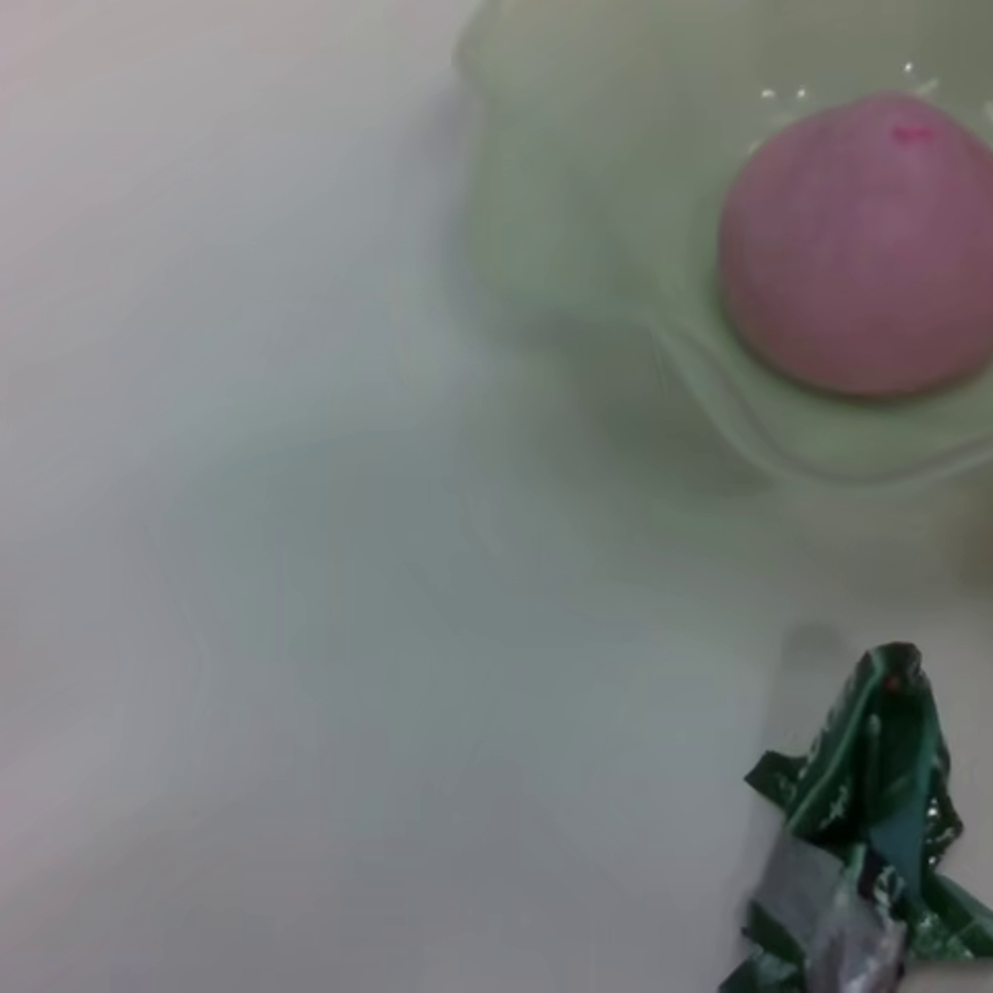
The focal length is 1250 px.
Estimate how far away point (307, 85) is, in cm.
36.0
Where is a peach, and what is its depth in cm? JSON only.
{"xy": [874, 243], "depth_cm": 25.0}
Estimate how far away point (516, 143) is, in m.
0.27
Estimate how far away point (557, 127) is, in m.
0.29
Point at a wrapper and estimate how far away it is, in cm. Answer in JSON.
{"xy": [869, 849], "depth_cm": 20.3}
